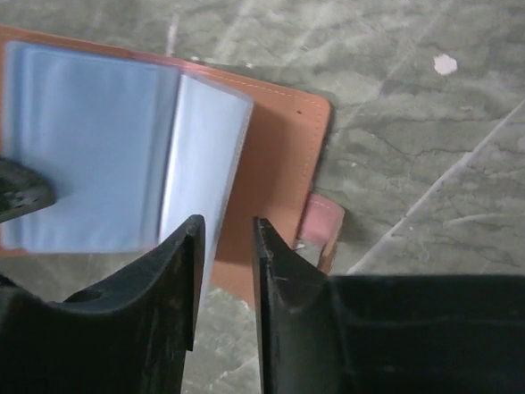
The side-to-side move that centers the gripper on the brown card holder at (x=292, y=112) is 0.026 m right.
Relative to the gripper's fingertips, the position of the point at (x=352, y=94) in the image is higher.
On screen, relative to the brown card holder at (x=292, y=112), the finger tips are lower.
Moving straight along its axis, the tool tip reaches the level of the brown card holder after 0.044 m.
